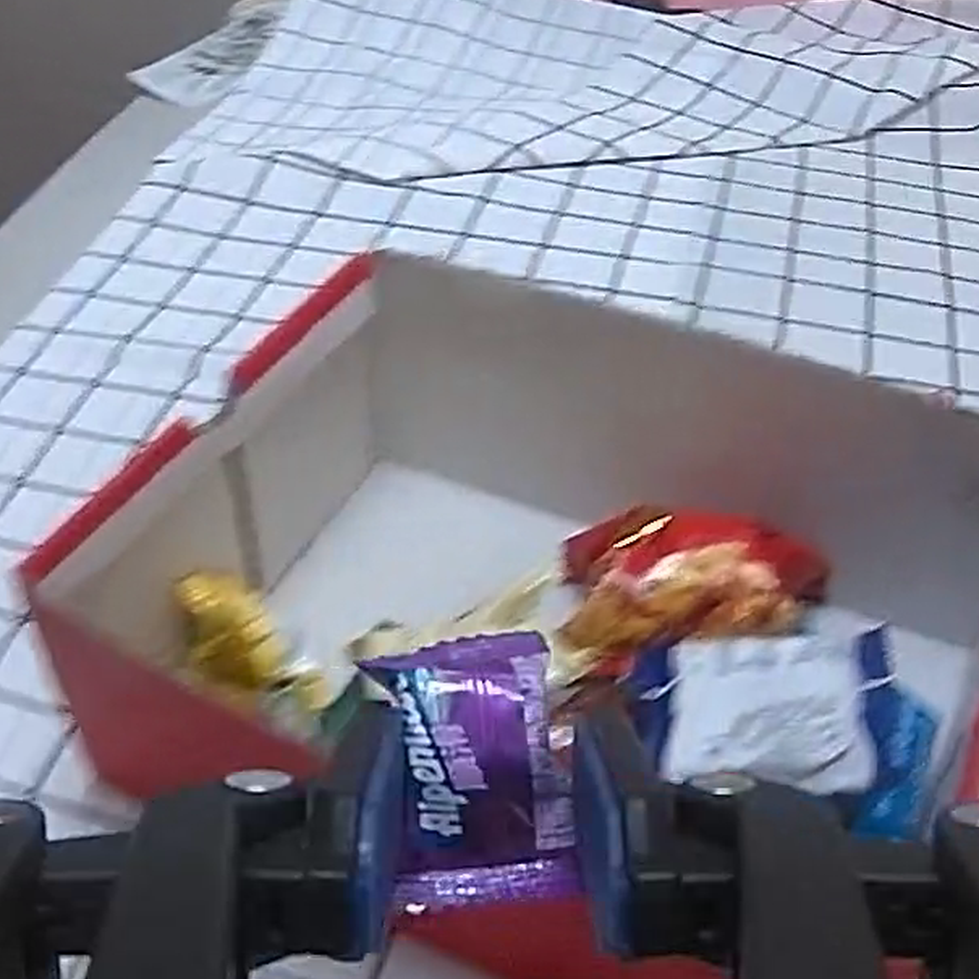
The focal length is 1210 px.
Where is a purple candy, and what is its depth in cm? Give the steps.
Pixel: (492, 827)
Opposite edges: (453, 640), (493, 900)
Span in the image = √((493 − 453)² + (900 − 640)²) = 263 px
Real span ≈ 3.3 cm
Distance from the camera = focal length × real span ÷ span in the image = 1210 × 3.3 ÷ 263 = 15.2 cm
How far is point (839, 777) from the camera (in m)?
0.333
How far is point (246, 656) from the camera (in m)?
0.424
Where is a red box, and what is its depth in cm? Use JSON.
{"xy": [411, 447], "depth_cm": 53.8}
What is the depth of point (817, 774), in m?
0.336
